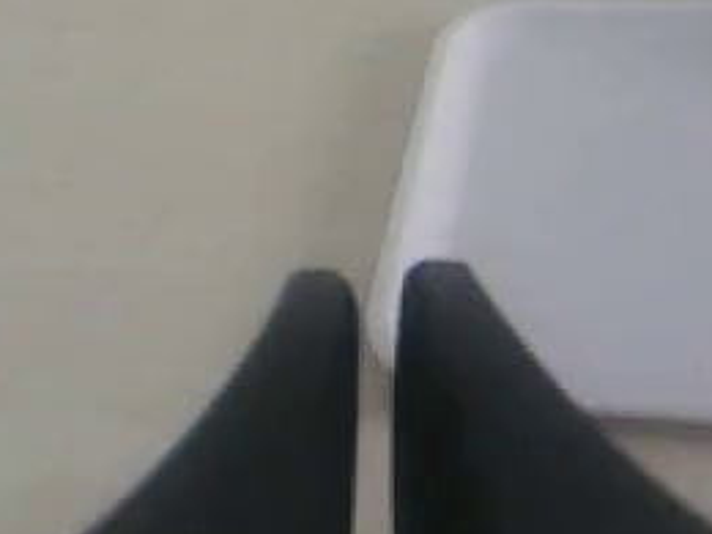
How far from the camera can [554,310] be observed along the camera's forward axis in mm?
379

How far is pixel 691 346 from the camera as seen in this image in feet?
1.187

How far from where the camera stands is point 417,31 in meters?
0.501

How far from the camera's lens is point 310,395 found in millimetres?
93

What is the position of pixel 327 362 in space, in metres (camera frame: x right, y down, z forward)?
(-0.002, 0.007, 0.098)

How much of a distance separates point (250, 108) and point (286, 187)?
5.1 cm

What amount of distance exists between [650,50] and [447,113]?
0.080 m

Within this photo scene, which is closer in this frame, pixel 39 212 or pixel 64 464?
pixel 64 464

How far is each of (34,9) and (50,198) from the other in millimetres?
134

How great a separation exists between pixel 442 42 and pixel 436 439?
0.402 meters

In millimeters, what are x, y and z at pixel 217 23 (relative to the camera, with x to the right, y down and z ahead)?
(-55, -95, 523)

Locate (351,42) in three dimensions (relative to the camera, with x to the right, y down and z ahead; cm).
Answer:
(-0.2, -8.4, 50.1)

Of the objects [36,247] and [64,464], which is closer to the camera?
[64,464]

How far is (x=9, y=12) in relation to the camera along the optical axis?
0.551 meters

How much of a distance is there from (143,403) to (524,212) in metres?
0.127

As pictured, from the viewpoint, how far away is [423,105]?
0.457m

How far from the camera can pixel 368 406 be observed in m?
0.113

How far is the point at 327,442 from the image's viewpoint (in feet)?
0.288

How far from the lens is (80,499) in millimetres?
349

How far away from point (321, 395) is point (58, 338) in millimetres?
313
